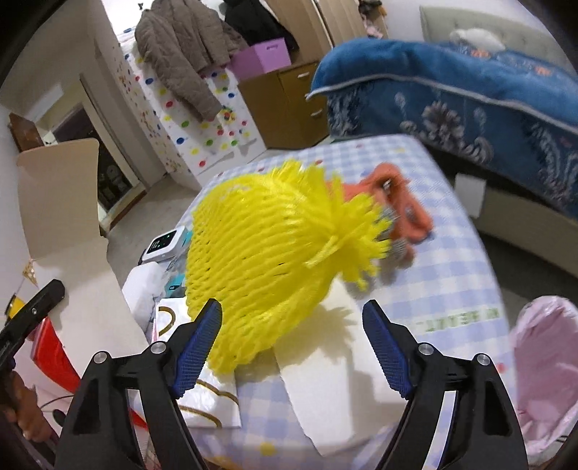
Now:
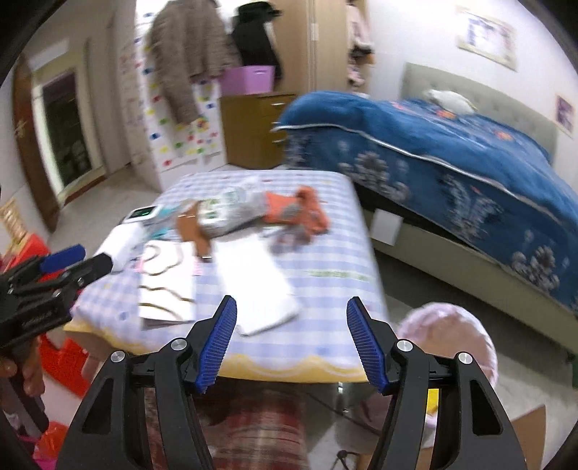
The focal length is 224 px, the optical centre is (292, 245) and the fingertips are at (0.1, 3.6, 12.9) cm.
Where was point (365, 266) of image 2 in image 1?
[491, 289]
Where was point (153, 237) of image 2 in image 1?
[168, 291]
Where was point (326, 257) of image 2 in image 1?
[441, 287]
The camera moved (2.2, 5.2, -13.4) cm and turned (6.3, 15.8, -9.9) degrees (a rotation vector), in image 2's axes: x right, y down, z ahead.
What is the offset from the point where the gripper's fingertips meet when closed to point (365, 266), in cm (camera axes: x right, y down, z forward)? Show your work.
In image 1: (491, 289)
Lens distortion: too large to triangulate
Depth ~ 30.3 cm
Right of the camera ~ 10.4 cm
Down from the camera ~ 3.0 cm
From the fingertips = (right, down, depth) - fingertips = (10.4, 3.0, 30.3) - (0.1, 3.6, 12.9) = (10.3, -0.6, 17.4) cm
Between the fingers? no
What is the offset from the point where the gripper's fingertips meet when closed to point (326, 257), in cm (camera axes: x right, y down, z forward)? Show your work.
In image 1: (441, 287)
Lens distortion: too large to triangulate
Depth ~ 30.5 cm
Right of the camera = (x - centre x) * depth / focal length = (326 - 292) * 30.5 / 224 = 4.6 cm
Down from the camera = (y - centre y) * depth / focal length = (257 - 245) * 30.5 / 224 = 1.6 cm
From the fingertips = (right, down, depth) - fingertips = (4.6, 1.6, 30.5) - (0.1, 3.6, 12.9) = (4.5, -2.0, 17.6) cm
Between the fingers? no
